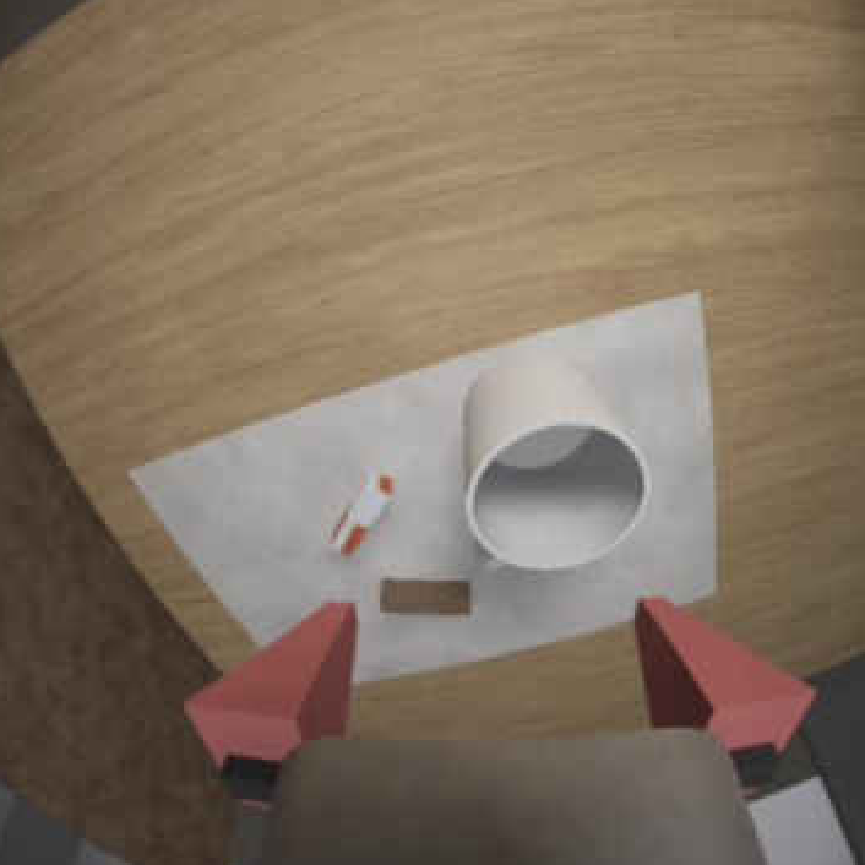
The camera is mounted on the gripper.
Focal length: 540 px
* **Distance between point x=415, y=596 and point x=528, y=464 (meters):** 0.14
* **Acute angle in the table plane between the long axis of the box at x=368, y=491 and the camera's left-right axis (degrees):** 60
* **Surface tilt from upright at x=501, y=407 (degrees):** 1
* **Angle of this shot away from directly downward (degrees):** 30
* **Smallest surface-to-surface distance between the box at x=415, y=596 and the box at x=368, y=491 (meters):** 0.04
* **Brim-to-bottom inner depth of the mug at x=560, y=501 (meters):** 0.10
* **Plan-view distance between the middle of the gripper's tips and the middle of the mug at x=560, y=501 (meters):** 0.08
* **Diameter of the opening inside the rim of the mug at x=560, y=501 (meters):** 0.09
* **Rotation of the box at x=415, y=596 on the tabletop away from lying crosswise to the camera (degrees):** 3
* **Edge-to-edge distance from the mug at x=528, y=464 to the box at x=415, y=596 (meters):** 0.09
